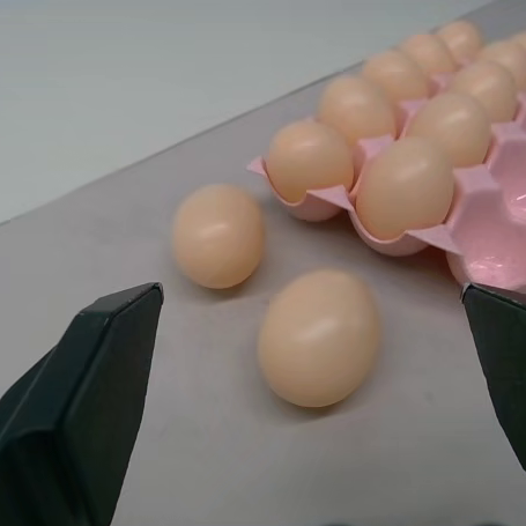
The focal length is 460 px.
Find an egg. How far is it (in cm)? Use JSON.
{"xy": [319, 333], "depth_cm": 14.3}
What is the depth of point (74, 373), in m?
0.065
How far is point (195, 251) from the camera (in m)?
0.176
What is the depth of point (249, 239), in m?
0.180
